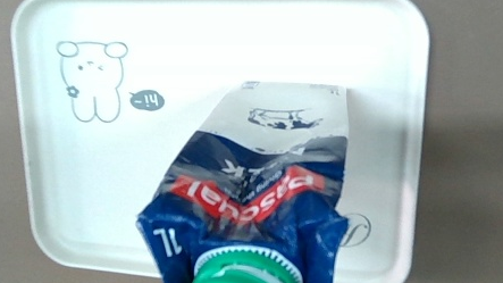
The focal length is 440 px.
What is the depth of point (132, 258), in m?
0.366
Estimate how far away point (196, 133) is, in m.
0.190
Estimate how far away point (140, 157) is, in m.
0.348
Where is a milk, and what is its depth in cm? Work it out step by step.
Position in the image: (258, 227)
Edges: (144, 239), (344, 239)
Apparent span = 344 - 144 = 200 px
Physical span ~ 5.7 cm
Distance from the camera = focal length * physical span / apparent span = 440 * 5.7 / 200 = 12.5 cm
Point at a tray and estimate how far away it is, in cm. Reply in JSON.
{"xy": [370, 58], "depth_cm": 29.7}
